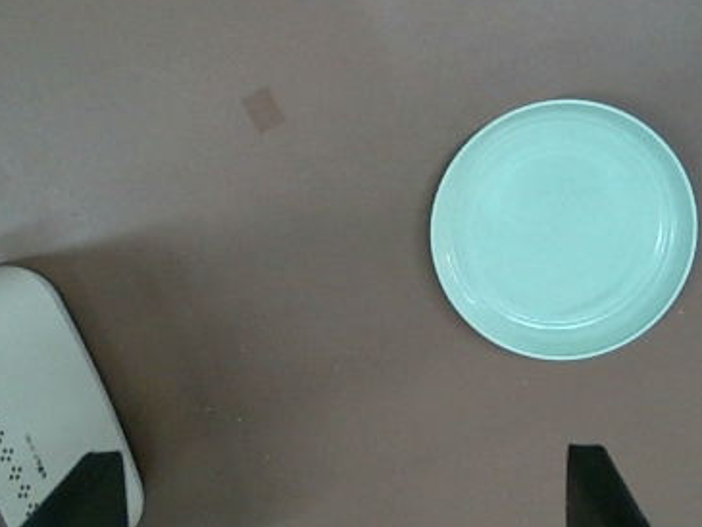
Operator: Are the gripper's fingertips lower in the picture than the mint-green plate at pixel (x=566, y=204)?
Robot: yes
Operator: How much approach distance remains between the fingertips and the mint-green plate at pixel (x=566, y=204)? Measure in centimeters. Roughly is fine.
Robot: 41 cm
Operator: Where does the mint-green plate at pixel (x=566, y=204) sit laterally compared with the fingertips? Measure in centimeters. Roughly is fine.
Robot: 14 cm to the right
